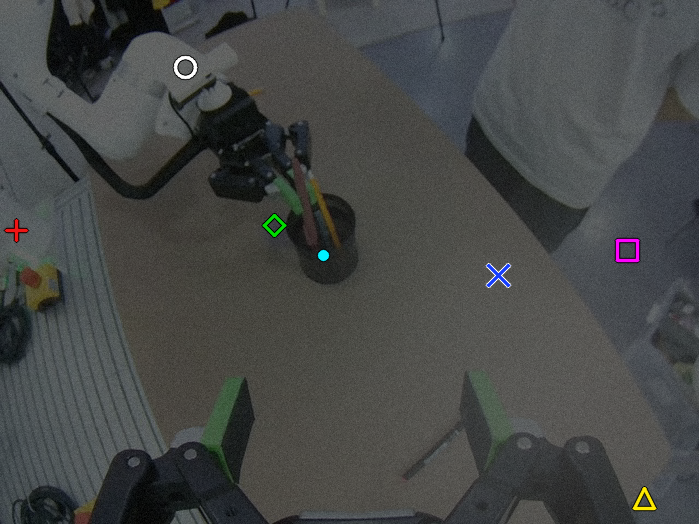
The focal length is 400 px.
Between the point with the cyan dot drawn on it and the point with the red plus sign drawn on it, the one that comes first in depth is the point with the cyan dot drawn on it.
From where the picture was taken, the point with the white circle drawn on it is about 372mm away.
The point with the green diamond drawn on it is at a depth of 580mm.
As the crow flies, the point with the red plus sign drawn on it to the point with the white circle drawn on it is 618mm.
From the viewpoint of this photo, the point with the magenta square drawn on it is 1526mm away.
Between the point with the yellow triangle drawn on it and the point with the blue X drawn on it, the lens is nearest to the point with the blue X drawn on it.
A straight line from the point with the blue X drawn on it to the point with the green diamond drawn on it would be 332mm long.
